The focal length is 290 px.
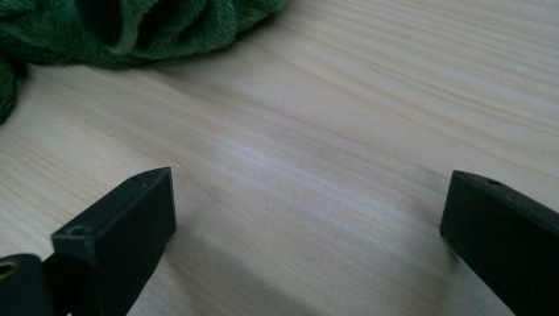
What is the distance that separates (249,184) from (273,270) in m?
0.031

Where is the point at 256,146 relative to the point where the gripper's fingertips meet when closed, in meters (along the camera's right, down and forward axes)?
(-0.018, -0.011, 0.001)

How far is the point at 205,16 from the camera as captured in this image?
0.387ft

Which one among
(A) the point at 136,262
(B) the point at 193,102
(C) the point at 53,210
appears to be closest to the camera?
(A) the point at 136,262

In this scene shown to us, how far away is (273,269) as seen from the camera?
9.3 centimetres

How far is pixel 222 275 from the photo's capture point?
0.301 ft

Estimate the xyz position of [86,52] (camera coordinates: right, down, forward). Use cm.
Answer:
(-8.6, -4.7, 12.6)

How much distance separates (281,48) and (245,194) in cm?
7.6

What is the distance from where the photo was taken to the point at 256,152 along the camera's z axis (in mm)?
113

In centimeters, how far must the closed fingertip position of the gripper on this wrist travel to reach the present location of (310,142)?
1.3

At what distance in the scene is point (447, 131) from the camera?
4.59 inches

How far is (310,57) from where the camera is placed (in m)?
0.136

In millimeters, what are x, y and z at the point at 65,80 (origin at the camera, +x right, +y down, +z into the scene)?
(-97, -35, 129)

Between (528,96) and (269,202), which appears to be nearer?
(269,202)

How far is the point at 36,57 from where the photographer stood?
0.130 meters

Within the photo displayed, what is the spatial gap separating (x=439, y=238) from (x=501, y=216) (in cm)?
3.6

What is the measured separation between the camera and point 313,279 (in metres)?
0.091

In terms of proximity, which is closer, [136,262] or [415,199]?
[136,262]

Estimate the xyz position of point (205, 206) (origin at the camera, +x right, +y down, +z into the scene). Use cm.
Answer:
(-2.7, 1.7, 10.3)

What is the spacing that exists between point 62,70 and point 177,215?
95mm

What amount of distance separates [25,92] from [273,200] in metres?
0.121

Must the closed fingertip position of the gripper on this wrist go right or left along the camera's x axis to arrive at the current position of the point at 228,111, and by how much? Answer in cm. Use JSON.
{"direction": "left", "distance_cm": 3.0}

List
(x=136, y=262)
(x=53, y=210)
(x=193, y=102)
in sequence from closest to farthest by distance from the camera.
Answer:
1. (x=136, y=262)
2. (x=53, y=210)
3. (x=193, y=102)

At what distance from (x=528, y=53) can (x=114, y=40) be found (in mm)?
182

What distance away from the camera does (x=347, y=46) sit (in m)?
0.139

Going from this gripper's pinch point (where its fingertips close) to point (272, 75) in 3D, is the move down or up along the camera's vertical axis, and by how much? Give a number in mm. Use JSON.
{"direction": "up", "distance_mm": 44}
